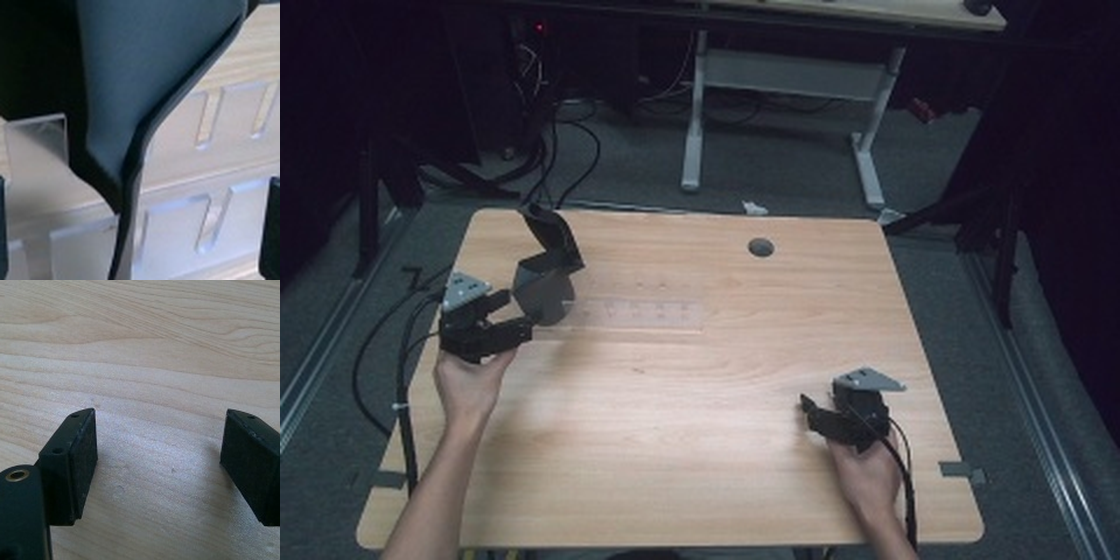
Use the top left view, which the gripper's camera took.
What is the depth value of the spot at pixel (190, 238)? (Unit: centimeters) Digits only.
19.5
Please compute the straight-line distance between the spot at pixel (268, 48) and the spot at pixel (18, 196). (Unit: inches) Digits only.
11.8
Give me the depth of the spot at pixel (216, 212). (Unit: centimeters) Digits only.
19.8
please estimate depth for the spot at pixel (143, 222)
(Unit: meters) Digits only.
0.173
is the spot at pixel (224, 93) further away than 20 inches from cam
No
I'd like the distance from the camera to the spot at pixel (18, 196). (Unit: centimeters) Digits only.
23.0
